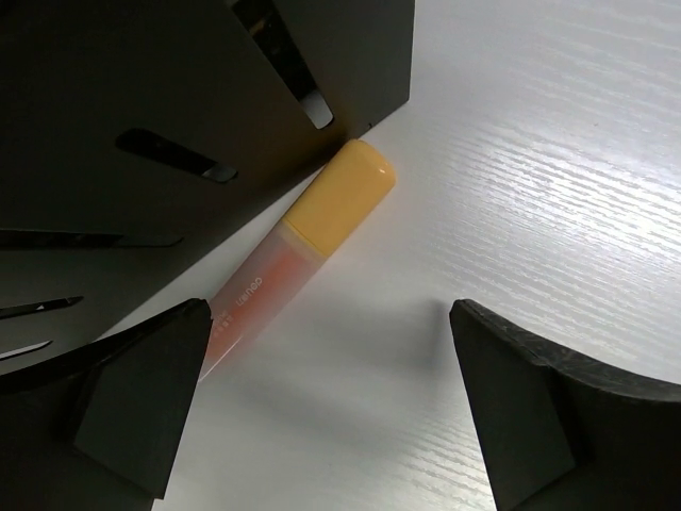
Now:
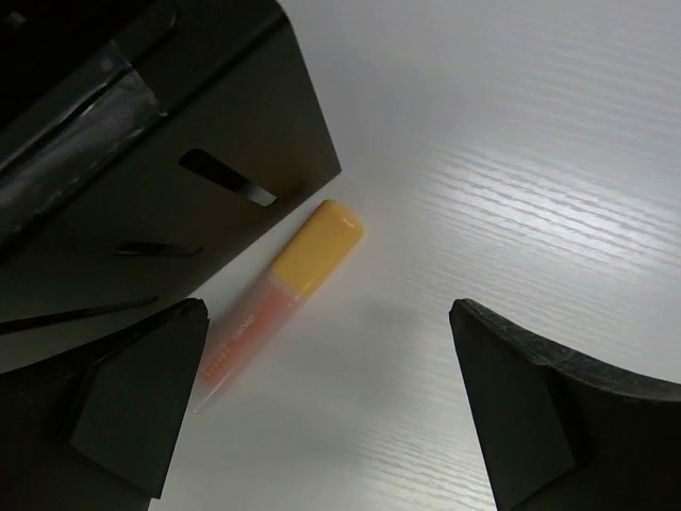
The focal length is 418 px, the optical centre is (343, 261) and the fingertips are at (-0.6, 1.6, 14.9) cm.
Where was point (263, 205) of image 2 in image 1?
[316, 128]
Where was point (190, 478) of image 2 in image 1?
[194, 464]
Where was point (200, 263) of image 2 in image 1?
[232, 213]
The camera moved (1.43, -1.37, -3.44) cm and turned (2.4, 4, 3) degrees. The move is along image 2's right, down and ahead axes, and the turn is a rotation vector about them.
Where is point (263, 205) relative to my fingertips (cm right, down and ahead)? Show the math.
Same point in image 1: (316, 128)
Lens distortion: small
Without the rotation = (316, 128) rotated by (-2.4, -4, -3) degrees = (281, 148)
Disparity in y = 148 − 205 = -57 px
Pixels from centre = 148 − 261 = -113 px
Depth = (focal length × move down − pixels from centre × move ahead) / disparity = (418 × (-1.37) − (-113) × (-3.44)) / (-57) = (-572.66 − 388.72) / (-57) = -961.38 / (-57) = 16.9 cm
Right of the camera = (x − centre x) × depth / focal length = (263 − 343) × 16.9 / 418 = -3.2 cm
Down from the camera = (y − centre y) × depth / focal length = (205 − 261) × 16.9 / 418 = -2.3 cm
Offset = (right, down, depth) − fingertips = (-3.2, -2.3, 16.9) − (-0.6, 1.6, 14.9) = (-2.6, -3.9, 2.0) cm
Between the fingers? no
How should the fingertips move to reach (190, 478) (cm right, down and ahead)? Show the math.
Same point in image 1: (194, 464)
Lens distortion: too large to triangulate
Estimated depth ≈ 20.2 cm
Right of the camera ≈ -7.5 cm
Down from the camera ≈ 10.6 cm
Offset = (right, down, depth) − fingertips = (-7.5, 10.6, 20.2) − (-0.6, 1.6, 14.9) = (-6.9, 9.0, 5.3) cm
Between the fingers? no
